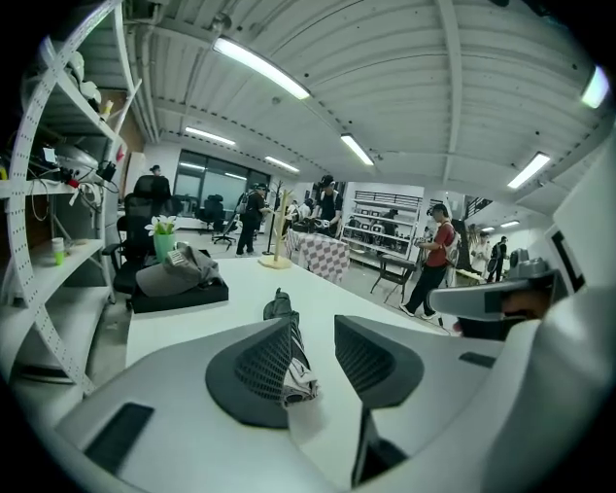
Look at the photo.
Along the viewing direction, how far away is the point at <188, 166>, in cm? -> approx. 350.6 cm
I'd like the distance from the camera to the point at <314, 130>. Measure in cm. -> approx. 264.0 cm
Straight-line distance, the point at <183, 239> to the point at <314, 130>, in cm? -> approx. 392.7 cm
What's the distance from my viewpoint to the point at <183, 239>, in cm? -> approx. 296.5 cm
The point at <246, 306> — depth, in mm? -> approx. 331 mm
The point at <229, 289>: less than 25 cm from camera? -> no
